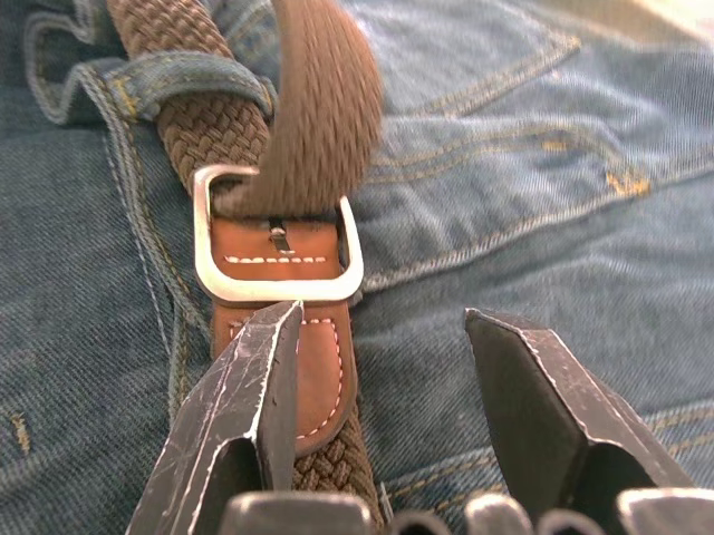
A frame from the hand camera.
Straight-line distance, pixel <35, 19> to the silver buckle located at <277, 240>: 10.2 centimetres.
Relative to the camera, pixel <640, 326> sits at a depth of 13.8 centimetres.
The camera's distance to the silver buckle located at <277, 240> comes out to 11.3 centimetres.
Pixel <140, 283> is at a depth of 11.2 centimetres.
The camera's distance to pixel <163, 242> comes out to 11.6 centimetres.
The distance from the camera to pixel <35, 19> is 12.9 centimetres.
Pixel <47, 208> appears at a camera distance of 11.9 centimetres.
